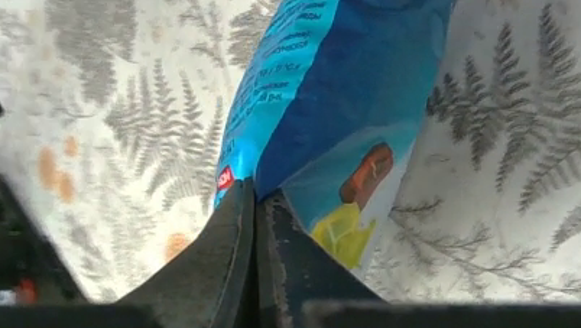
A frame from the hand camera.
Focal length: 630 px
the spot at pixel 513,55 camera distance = 25.3 cm
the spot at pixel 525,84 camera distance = 25.1 cm
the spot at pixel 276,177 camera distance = 13.7 cm
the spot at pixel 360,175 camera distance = 16.0 cm
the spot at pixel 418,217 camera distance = 29.3 cm
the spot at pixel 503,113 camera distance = 25.9 cm
